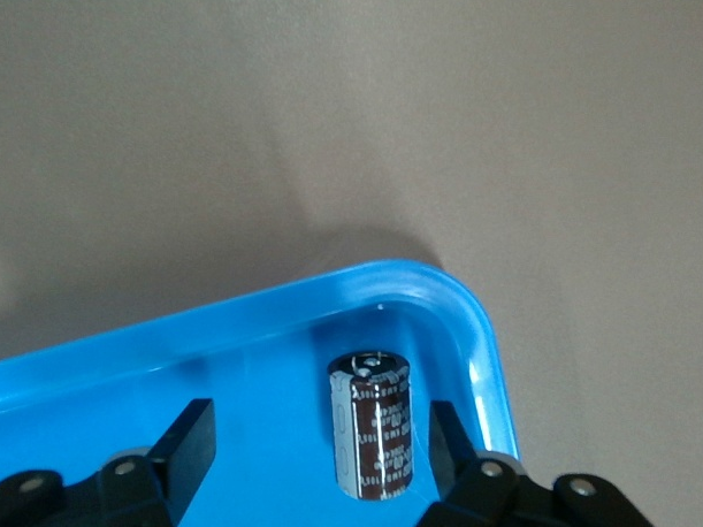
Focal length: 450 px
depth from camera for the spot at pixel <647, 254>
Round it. The depth is 18 cm.
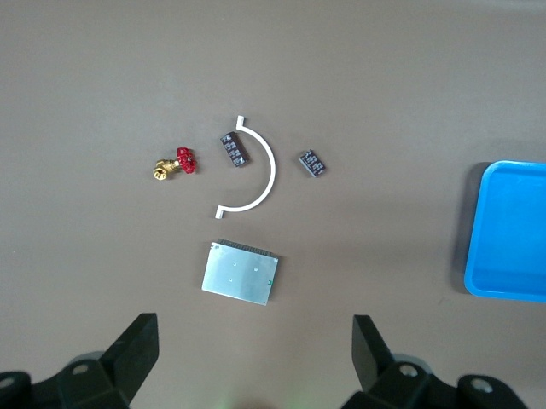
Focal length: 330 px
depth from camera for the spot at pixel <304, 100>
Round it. The depth is 62 cm.
